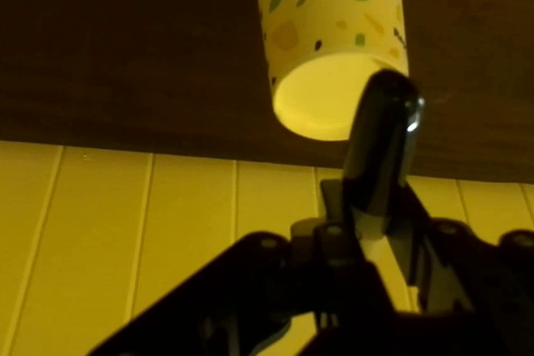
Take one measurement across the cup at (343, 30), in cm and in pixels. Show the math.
True size: about 6.2 cm
Opposite edges: (262, 35), (404, 27)
Apparent size = sqrt((404 - 262)^2 + (35 - 27)^2) = 142 px
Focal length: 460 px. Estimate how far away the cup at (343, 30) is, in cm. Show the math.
Depth = focal length * true size / apparent size = 460 * 6.2 / 142 = 20.1 cm
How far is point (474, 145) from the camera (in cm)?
43.0
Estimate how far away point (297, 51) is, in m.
0.186
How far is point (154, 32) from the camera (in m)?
0.305
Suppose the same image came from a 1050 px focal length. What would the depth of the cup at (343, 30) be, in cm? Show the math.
Depth = focal length * true size / apparent size = 1050 * 6.2 / 142 = 45.8 cm
